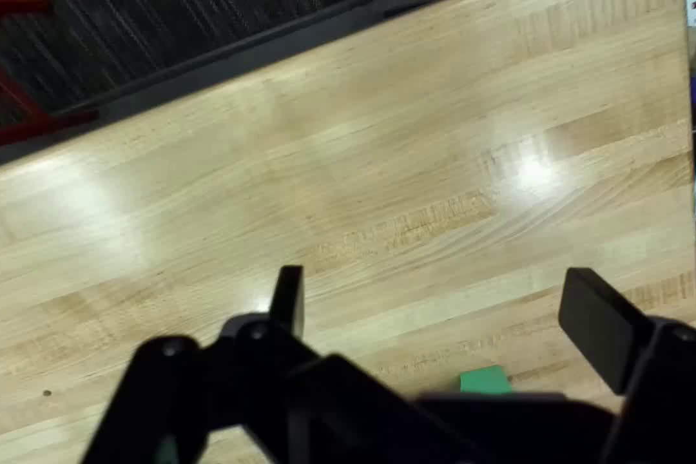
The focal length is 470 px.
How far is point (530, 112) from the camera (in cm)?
33.0
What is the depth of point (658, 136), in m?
0.343
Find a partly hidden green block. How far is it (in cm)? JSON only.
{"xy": [484, 381], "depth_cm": 40.3}
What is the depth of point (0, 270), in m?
0.355
